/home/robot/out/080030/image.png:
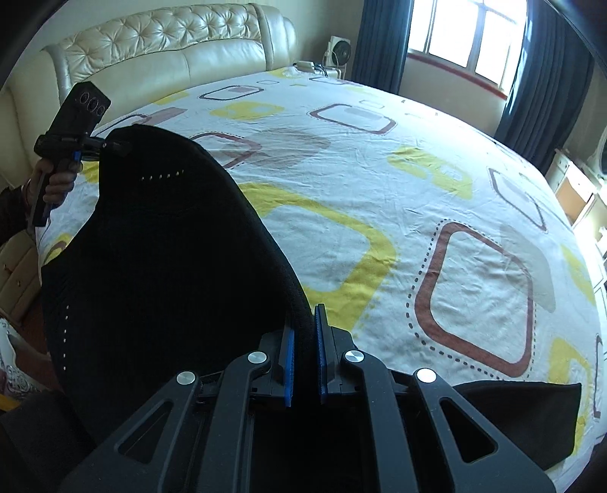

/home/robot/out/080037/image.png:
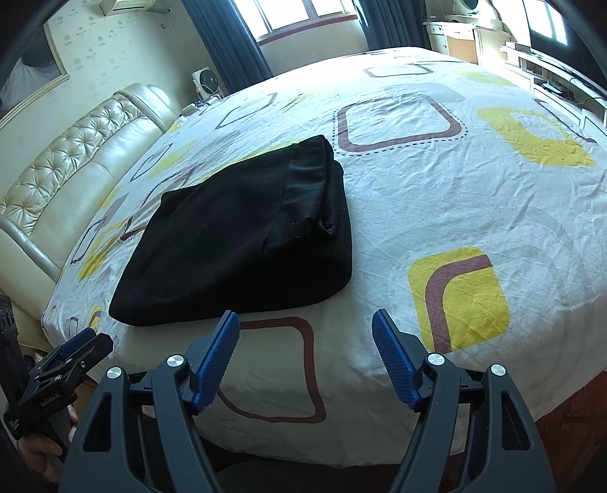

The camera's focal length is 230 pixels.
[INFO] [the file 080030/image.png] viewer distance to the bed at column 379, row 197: 33.5 centimeters
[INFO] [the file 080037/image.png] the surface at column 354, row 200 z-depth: 24.2 centimeters
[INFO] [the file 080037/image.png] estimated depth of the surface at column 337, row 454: 16.0 centimeters
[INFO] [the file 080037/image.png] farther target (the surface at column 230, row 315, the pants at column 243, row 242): The pants at column 243, row 242
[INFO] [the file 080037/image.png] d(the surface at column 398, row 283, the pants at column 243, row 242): 12.9 centimeters
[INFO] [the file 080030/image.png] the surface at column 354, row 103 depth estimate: 71.7 centimeters
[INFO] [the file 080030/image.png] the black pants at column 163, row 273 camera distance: 20.9 centimeters
